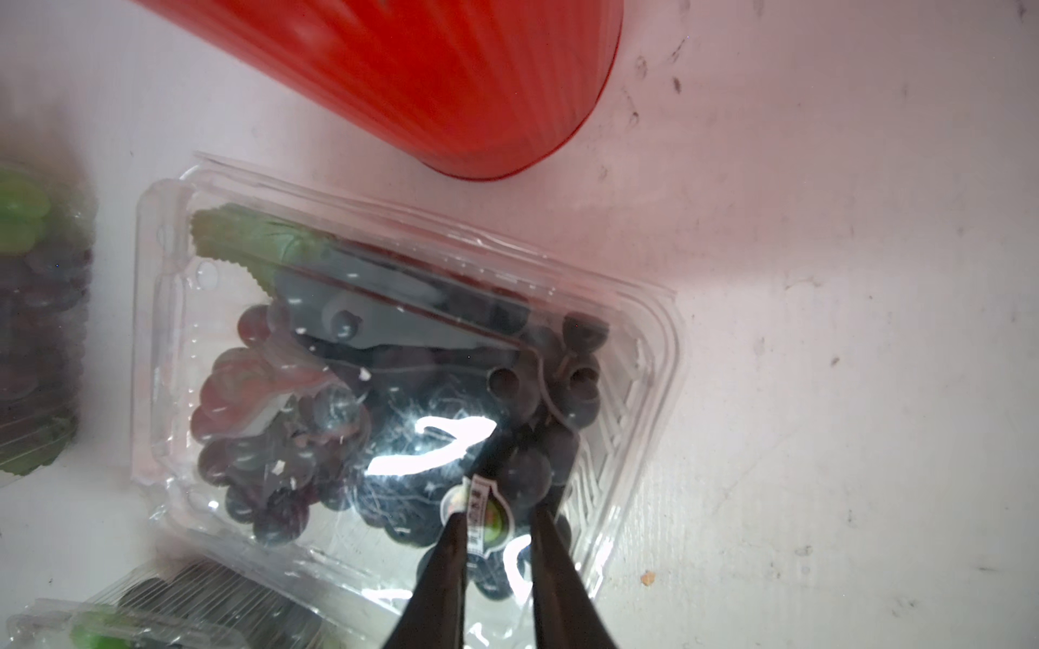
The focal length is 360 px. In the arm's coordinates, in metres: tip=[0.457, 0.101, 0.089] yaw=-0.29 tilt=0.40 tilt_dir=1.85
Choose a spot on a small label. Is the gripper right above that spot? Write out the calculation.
Small label: at (478, 514)
Where the gripper would land: (513, 503)
Offset right in the image ≈ -0.011 m
Offset up in the image ≈ -0.003 m
Image right, in the arm's axes = (cos(yaw), sin(yaw)) = (cos(-0.29), sin(-0.29)) = (0.958, -0.286)
Image up, in the arm's axes = (-sin(yaw), cos(yaw)) = (0.286, 0.958)
Move = offset right * image right + offset up * image up = -0.011 * (0.958, -0.286) + (-0.003) * (0.286, 0.958) = (-0.011, 0.000) m
Target = tip + move = (0.457, 0.101) + (-0.011, 0.000) = (0.446, 0.101) m
Distance to move = sqrt((-0.011)^2 + 0.000^2) = 0.011 m
Lined up (within 0.02 m)? 0.011 < 0.02, so yes
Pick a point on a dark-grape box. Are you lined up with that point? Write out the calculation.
Dark-grape box: at (337, 365)
Where the gripper would land: (513, 503)
Offset right in the image ≈ -0.058 m
Offset up in the image ≈ 0.035 m
Image right, in the arm's axes = (cos(yaw), sin(yaw)) = (cos(-0.29), sin(-0.29)) = (0.958, -0.286)
Image up, in the arm's axes = (-sin(yaw), cos(yaw)) = (0.286, 0.958)
Move = offset right * image right + offset up * image up = -0.058 * (0.958, -0.286) + 0.035 * (0.286, 0.958) = (-0.046, 0.050) m
Target = tip + move = (0.457, 0.101) + (-0.046, 0.050) = (0.411, 0.151) m
Distance to move = sqrt((-0.046)^2 + 0.050^2) = 0.068 m
Lined up (within 0.02 m)? 0.068 >= 0.02, so no
